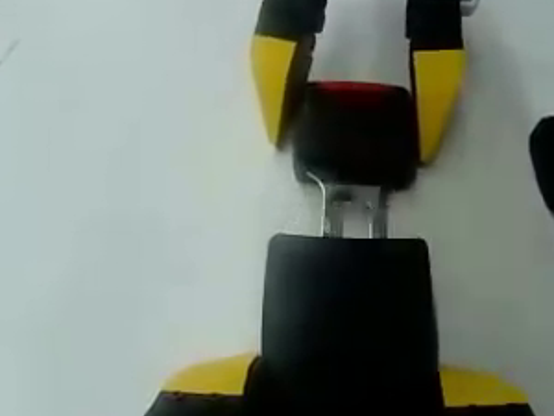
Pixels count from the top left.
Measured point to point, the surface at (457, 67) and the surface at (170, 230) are 136mm apart.
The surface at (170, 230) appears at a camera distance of 164mm.
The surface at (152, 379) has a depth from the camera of 130mm.
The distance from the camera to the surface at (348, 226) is 155mm.
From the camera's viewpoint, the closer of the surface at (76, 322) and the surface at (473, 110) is the surface at (76, 322).
